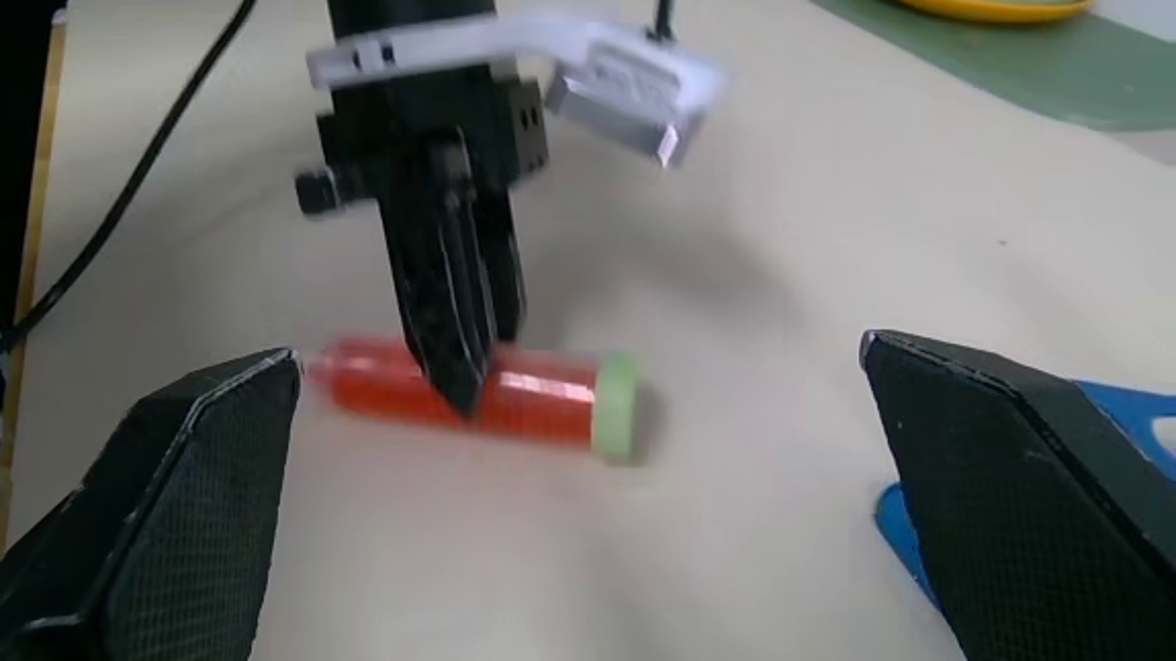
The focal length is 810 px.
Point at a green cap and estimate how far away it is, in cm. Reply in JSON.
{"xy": [618, 377], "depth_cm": 25.6}
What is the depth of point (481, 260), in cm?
24.5
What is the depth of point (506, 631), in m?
0.227
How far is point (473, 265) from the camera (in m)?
0.239
